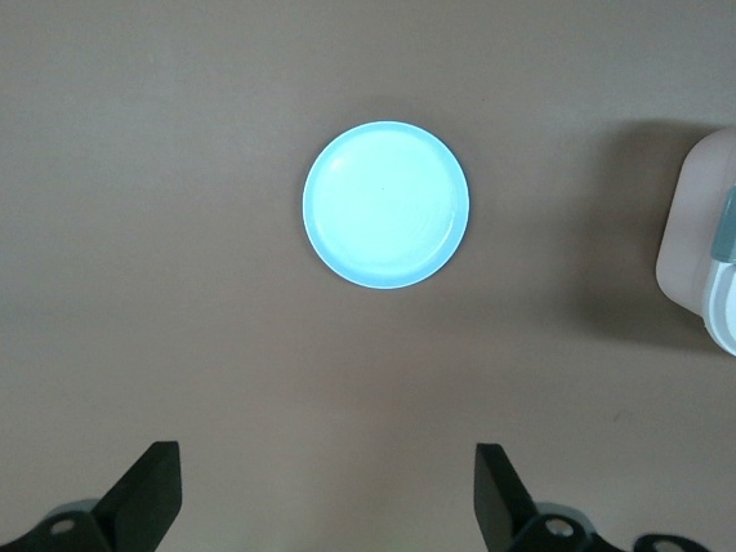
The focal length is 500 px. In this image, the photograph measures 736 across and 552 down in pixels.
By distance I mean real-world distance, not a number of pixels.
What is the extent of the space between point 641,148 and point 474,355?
30.1 centimetres

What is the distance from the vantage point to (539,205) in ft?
1.891

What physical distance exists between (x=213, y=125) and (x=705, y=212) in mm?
519

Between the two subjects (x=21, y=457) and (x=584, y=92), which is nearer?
(x=584, y=92)

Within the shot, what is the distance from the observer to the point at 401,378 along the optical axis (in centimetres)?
62.1

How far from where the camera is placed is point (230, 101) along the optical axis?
0.556 meters

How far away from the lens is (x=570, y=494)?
65.3 cm

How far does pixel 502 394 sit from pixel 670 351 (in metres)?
0.210

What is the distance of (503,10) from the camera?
0.535 m

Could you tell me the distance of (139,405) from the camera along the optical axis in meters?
0.634

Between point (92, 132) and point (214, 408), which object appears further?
point (214, 408)

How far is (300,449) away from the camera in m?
0.643

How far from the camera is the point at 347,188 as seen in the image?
56.9cm

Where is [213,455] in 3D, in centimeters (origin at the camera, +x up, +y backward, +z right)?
(-23.6, -64.7, -20.3)

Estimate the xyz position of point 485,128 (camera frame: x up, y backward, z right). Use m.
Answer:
(0.164, -0.560, 0.130)

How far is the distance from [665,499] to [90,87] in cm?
87.1

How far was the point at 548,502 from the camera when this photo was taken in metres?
0.655

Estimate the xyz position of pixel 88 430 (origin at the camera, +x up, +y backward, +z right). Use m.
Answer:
(-0.202, -0.642, -0.368)

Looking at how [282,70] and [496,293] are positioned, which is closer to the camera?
[282,70]

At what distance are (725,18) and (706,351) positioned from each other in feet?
1.223

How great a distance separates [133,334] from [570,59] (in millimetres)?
600
